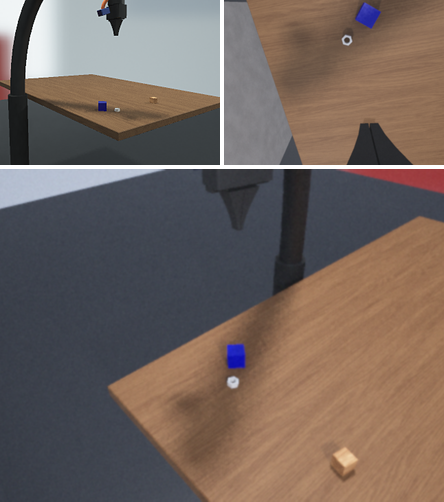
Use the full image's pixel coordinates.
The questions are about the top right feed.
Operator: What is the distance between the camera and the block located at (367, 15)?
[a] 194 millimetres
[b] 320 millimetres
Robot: b
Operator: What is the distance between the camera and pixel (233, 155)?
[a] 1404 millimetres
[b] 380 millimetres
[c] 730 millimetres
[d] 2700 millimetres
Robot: c
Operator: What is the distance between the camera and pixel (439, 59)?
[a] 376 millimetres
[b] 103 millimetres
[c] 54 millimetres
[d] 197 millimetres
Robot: a
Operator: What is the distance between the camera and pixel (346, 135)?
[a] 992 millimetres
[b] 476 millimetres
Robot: b
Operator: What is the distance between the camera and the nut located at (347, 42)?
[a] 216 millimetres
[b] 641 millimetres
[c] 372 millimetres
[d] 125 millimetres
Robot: c
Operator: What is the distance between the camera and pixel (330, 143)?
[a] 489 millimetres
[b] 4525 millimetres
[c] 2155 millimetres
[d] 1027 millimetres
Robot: a
